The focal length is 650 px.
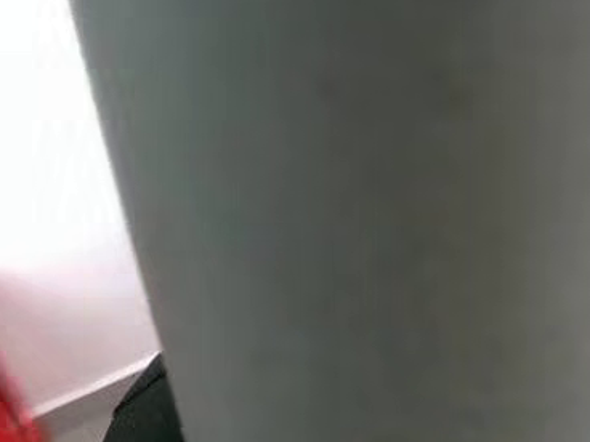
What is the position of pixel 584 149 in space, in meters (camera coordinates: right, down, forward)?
(0.019, -0.005, 0.041)

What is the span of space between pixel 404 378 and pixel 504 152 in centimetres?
1.9

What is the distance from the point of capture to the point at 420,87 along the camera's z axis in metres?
0.04

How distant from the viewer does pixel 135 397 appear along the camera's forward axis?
0.07 meters

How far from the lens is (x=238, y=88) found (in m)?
0.04

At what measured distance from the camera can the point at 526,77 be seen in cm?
3.9

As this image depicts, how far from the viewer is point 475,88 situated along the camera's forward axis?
4.0 cm

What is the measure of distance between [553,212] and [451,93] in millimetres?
11

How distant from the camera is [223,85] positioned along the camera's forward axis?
43 mm

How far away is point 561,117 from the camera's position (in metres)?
0.04

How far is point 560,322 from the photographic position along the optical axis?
0.154ft

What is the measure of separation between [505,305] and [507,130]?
1.3cm

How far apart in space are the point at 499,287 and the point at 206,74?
2.5 centimetres

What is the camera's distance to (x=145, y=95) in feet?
0.15

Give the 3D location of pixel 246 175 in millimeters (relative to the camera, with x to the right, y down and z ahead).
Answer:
(-3, -3, 45)

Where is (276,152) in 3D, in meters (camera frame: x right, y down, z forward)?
(-0.001, -0.005, 0.043)

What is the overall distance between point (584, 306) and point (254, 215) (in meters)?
0.03
